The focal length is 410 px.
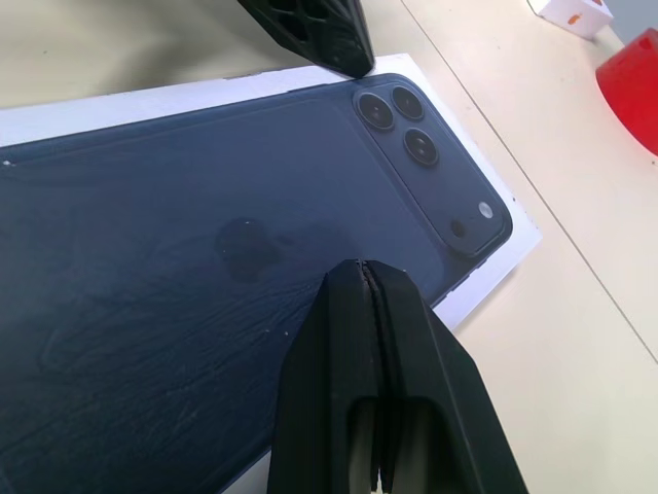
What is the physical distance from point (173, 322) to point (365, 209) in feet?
0.206

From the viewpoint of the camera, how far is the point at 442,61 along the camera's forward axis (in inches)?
9.87

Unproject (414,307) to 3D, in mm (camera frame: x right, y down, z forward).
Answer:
(16, 11, 72)

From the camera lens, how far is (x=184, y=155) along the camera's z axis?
97mm

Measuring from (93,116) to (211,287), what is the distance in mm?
48

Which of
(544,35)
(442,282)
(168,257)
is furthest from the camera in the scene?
(544,35)

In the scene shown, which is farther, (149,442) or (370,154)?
(370,154)

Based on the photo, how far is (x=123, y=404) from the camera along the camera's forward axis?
7.2cm

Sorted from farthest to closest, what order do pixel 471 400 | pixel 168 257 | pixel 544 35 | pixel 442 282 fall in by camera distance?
pixel 544 35 > pixel 442 282 > pixel 168 257 > pixel 471 400

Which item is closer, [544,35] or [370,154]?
[370,154]

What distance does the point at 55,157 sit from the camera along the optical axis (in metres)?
0.083

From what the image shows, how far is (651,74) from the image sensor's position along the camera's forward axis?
33.4cm

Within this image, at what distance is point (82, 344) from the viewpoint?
0.239ft

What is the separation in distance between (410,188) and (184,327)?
8.4 cm

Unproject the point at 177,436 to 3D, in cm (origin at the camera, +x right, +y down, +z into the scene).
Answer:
(-2.7, 3.5, 7.3)

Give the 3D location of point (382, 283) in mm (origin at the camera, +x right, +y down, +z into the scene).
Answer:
(11, 7, 78)

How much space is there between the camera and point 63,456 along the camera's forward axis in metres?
0.064

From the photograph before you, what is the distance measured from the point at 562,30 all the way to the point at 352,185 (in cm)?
41.7

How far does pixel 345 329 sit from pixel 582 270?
20.9 centimetres

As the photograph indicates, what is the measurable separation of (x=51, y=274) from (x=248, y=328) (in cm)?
3.9

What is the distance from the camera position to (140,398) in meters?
0.073

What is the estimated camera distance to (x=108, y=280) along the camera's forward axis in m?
0.079

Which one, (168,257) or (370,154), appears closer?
(168,257)
